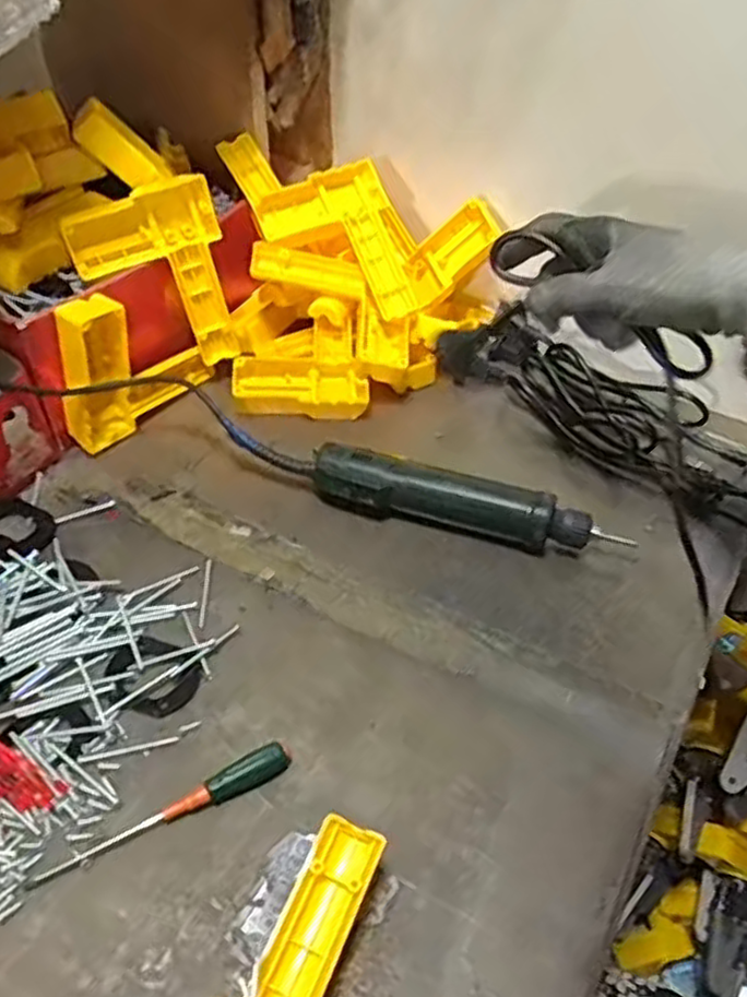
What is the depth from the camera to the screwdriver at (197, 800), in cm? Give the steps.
Edges: (29, 890), (283, 746)
Physical span across the view ≈ 16.2 cm
Span in pixels = √((283 - 29)² + (890 - 746)²) = 292 px
Focal length ≈ 770 px
Depth = focal length × physical span / span in pixels = 770 × 16.2 / 292 = 42.7 cm
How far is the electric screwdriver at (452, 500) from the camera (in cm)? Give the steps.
Edges: (311, 468), (635, 546)
Physical span across the view ≈ 25.6 cm
Span in pixels = √((635 - 311)² + (546 - 468)²) = 333 px
Depth = focal length × physical span / span in pixels = 770 × 25.6 / 333 = 59.2 cm
